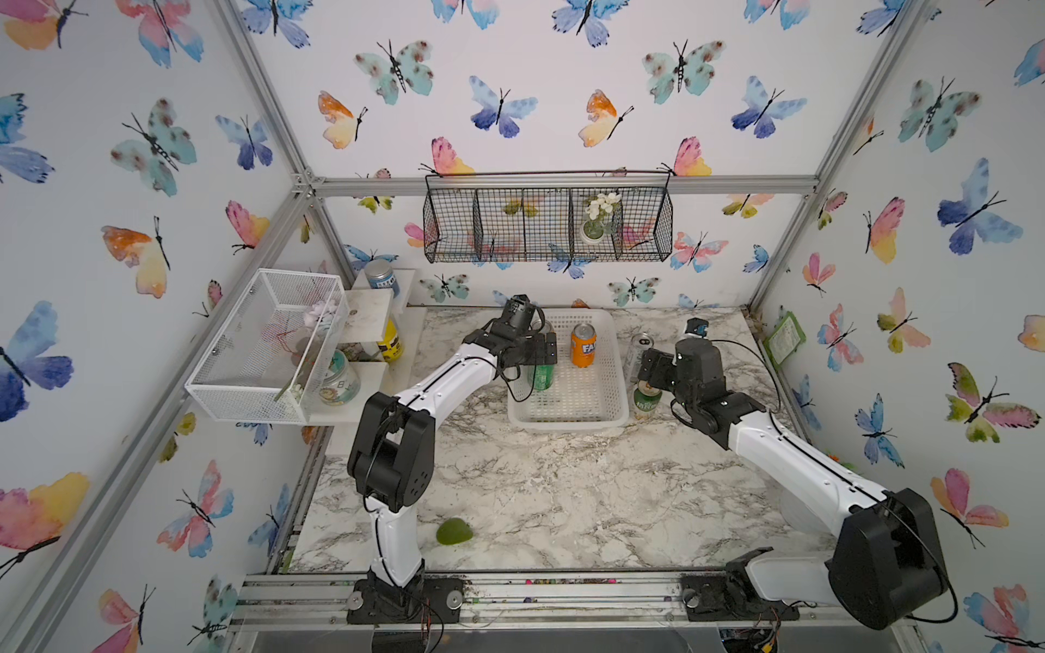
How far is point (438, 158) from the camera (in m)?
0.931
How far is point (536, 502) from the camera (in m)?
0.871
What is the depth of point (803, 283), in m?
1.039
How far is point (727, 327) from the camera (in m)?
1.187
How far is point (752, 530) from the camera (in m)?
0.837
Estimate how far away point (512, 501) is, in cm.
87.4
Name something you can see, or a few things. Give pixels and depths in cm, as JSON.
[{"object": "white flower vase", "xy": [601, 210], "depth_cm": 90.8}, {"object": "green framed card", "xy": [788, 334], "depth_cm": 110.3}, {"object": "green lime fruit", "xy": [458, 528], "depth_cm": 82.1}, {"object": "white stepped shelf unit", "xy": [400, 307], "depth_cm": 102.1}]
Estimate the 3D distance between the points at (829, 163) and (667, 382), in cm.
63.9
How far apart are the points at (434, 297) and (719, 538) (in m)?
0.962
